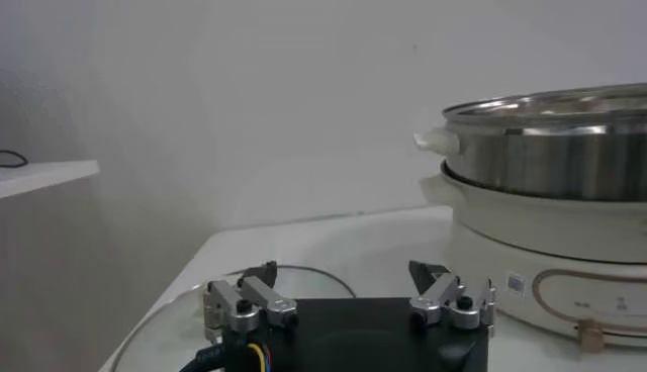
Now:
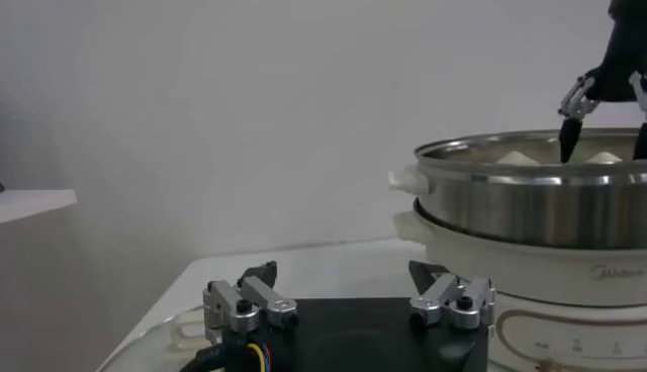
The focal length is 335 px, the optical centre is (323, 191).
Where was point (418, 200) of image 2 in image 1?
[445, 163]
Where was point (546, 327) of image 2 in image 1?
[585, 285]
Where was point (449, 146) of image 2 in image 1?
[478, 108]
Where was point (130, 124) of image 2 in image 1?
[148, 99]
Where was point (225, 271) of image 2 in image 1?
[244, 245]
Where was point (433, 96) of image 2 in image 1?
[456, 60]
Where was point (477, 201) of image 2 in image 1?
[513, 157]
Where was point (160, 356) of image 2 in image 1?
[188, 321]
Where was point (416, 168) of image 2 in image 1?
[444, 128]
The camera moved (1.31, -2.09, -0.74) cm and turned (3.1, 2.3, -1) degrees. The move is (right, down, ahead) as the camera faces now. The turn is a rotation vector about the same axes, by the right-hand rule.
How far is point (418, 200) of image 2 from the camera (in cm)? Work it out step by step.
Same point in image 1: (445, 163)
Lens distortion: small
Corrected for the turn = (445, 163) rotated by (-3.1, -2.3, 1) degrees = (430, 183)
Disparity in y = 183 - 200 = -17 px
Pixels from centre = 183 - 191 = -8 px
Depth = (focal length * move down - pixels from centre * move ahead) / disparity = (335 * (-2.09) - (-8) * (-0.74)) / (-17) = (-700.15 - 5.92) / (-17) = -706.07 / (-17) = 41.5 cm
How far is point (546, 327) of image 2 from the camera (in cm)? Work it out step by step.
Same point in image 1: (585, 285)
Lens distortion: small
Corrected for the turn = (585, 285) rotated by (-3.1, -2.3, 1) degrees = (566, 306)
Disparity in y = 306 - 327 = -21 px
Pixels from centre = 306 - 191 = 115 px
Depth = (focal length * move down - pixels from centre * move ahead) / disparity = (335 * (-2.09) - 115 * (-0.74)) / (-21) = (-700.15 - (-85.1)) / (-21) = -615.05 / (-21) = 29.3 cm
